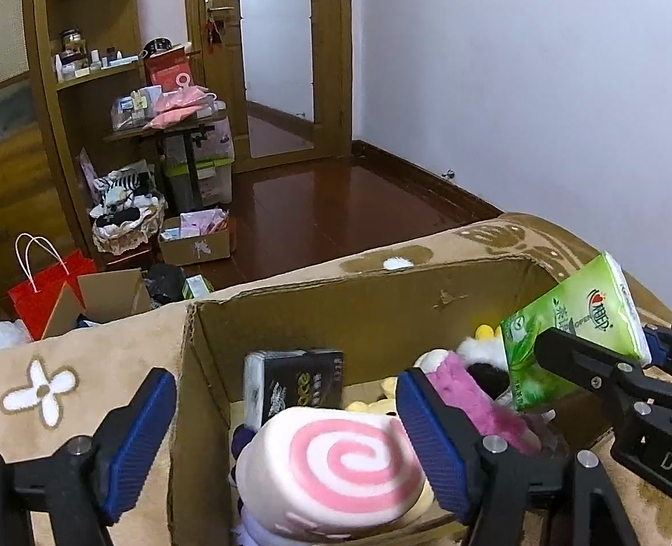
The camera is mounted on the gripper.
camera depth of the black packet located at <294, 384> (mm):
188
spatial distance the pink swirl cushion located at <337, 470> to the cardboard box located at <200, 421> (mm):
84
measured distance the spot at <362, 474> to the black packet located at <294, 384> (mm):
80
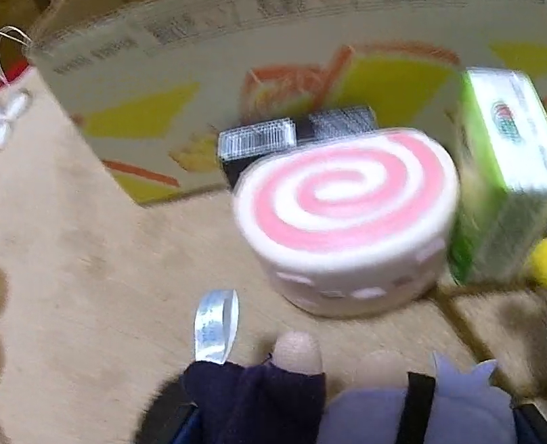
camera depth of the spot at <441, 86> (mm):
162
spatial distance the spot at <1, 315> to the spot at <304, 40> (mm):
219
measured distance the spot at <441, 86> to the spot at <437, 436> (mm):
140
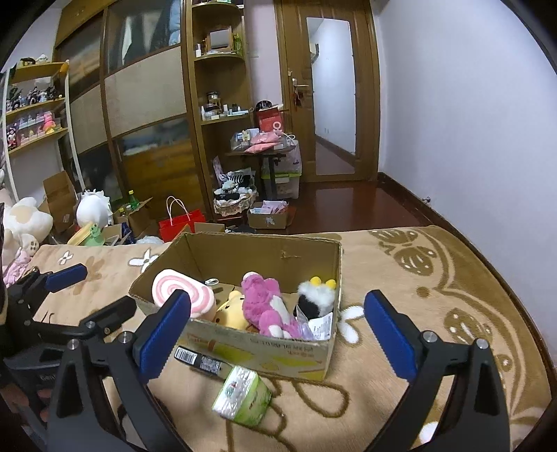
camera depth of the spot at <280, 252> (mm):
292
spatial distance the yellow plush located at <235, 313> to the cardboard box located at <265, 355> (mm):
85
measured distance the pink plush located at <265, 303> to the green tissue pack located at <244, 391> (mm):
106
